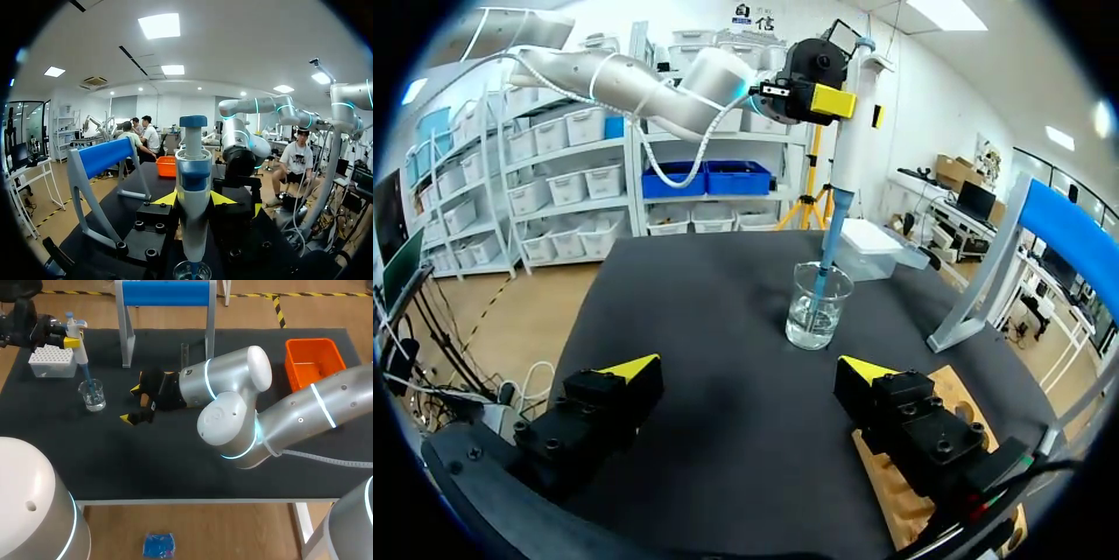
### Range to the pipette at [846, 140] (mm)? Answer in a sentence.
The estimated depth of the pipette at [846, 140] from the camera is 169 mm.

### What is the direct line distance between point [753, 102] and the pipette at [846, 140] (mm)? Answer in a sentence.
Going straight from point [753, 102] to the pipette at [846, 140] covers 216 mm.

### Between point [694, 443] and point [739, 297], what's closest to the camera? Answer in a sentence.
Of point [694, 443] and point [739, 297], the shallower in depth is point [694, 443].

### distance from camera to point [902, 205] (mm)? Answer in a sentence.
Relative to the camera, point [902, 205] sits at a depth of 2283 mm.

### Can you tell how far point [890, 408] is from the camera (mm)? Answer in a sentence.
Relative to the camera, point [890, 408] sits at a depth of 60 mm.

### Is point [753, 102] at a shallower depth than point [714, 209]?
yes

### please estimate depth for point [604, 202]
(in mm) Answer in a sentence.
The distance between the lens and point [604, 202] is 1438 mm.

